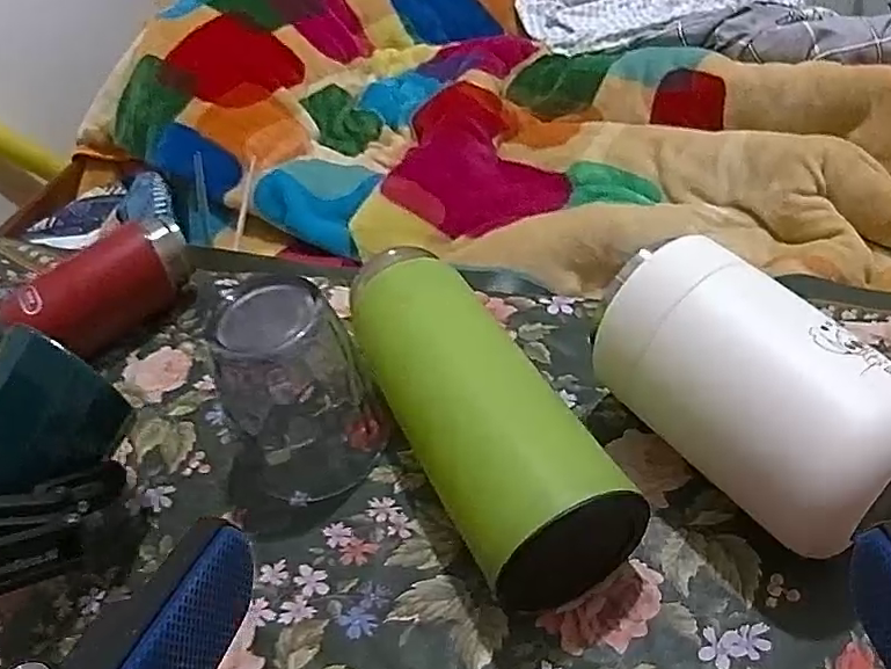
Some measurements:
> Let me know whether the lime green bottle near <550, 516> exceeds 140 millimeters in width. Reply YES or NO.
NO
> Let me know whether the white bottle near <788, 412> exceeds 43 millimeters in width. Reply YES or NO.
YES
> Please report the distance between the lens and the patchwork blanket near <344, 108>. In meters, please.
roughly 0.797 meters
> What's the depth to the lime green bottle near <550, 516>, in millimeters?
roughly 229 millimeters
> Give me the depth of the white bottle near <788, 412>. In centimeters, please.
roughly 24.4 centimeters
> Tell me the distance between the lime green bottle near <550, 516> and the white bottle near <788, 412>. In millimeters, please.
roughly 91 millimeters
